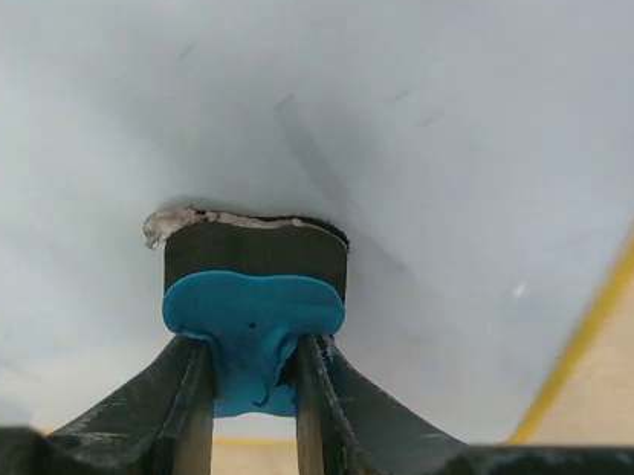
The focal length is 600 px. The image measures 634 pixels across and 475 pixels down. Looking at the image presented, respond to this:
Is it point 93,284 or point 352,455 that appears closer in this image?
point 352,455

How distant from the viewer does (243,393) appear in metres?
0.133

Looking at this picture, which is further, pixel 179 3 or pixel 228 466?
pixel 228 466

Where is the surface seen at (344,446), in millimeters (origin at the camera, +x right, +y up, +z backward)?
(4, -28, -79)

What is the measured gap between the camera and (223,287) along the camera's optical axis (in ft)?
0.380

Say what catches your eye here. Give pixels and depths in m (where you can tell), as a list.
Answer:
- whiteboard (37, 112)
- blue eraser (252, 309): 0.120 m

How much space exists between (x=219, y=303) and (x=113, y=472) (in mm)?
80

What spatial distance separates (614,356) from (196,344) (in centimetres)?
20.0

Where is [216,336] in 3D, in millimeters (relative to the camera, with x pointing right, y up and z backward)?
(-21, -21, -124)

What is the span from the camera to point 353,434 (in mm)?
82

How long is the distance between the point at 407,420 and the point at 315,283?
1.41 inches

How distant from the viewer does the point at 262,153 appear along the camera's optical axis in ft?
0.389

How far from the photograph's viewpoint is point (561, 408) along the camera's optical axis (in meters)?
0.260

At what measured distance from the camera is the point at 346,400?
0.318ft

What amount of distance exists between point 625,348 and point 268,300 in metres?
0.195

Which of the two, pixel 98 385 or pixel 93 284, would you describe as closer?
pixel 93 284

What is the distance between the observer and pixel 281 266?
118mm

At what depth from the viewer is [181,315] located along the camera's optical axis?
118 millimetres
